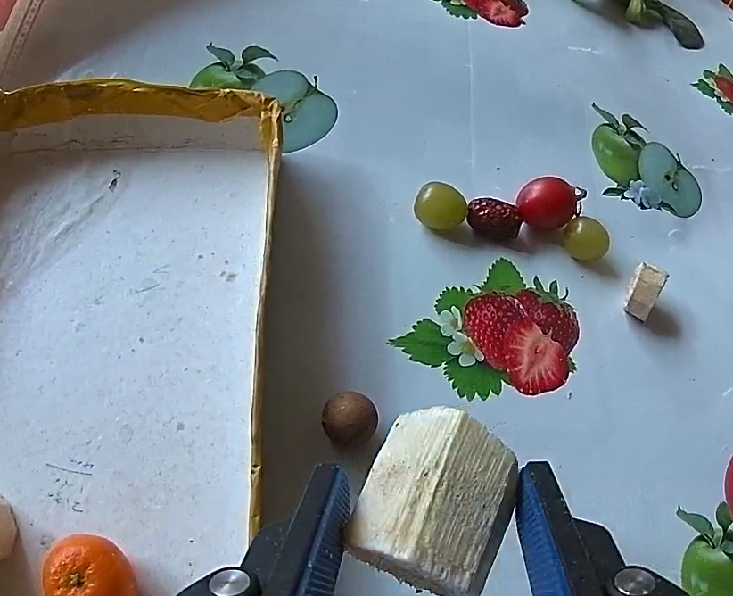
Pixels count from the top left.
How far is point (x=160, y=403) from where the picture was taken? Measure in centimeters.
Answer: Approximately 21.1 centimeters.
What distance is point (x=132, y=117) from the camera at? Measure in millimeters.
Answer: Approximately 266 millimeters.
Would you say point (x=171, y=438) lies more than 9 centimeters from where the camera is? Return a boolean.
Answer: True
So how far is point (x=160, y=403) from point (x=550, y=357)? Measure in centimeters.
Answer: Approximately 17.6 centimeters.
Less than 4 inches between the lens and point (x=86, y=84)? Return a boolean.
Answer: False
